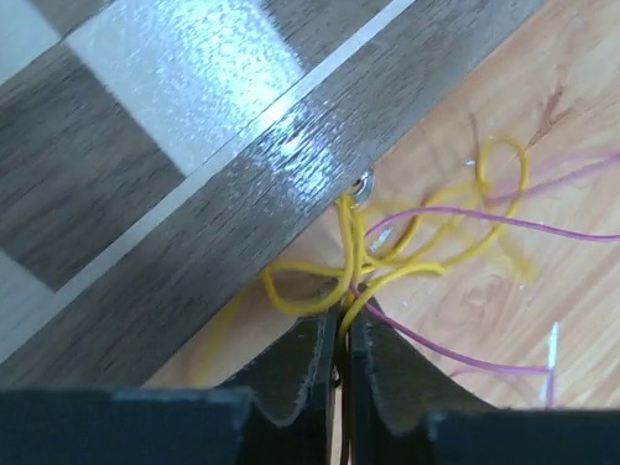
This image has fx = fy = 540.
whats closer to the camera the spot at pixel (103, 120) or the spot at pixel (557, 119) The spot at pixel (103, 120)
Which one is closer up, the spot at pixel (587, 8) or the spot at pixel (110, 380)? The spot at pixel (110, 380)
Any idea how far the spot at pixel (557, 119) is from the spot at pixel (587, 8) in centimetres? Approximately 3.7 cm
How far back from the lens is the spot at pixel (244, 309) in centimetres? Approximately 14.3 cm
